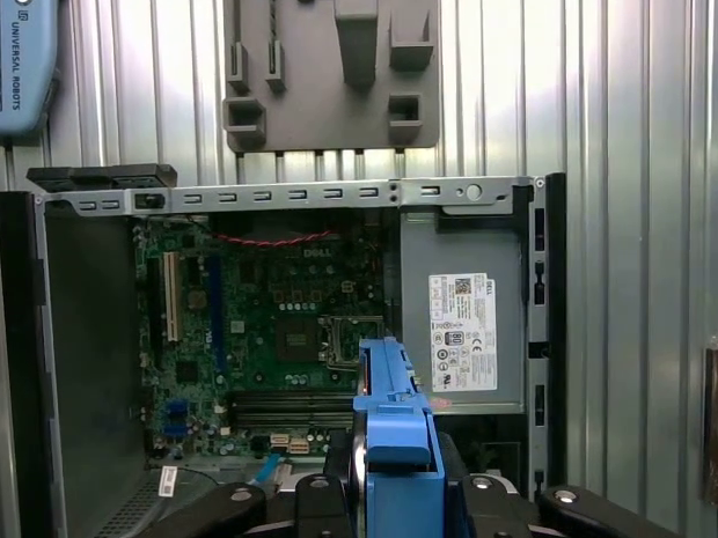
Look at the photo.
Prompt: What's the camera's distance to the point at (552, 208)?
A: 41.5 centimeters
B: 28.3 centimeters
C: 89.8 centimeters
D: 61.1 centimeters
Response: B

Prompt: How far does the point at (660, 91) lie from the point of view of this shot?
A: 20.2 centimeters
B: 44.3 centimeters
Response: B

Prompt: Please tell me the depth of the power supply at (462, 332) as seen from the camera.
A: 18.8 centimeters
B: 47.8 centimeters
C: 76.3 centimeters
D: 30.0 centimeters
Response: D

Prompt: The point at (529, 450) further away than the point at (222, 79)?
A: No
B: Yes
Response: A

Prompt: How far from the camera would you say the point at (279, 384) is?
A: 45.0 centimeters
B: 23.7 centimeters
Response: A

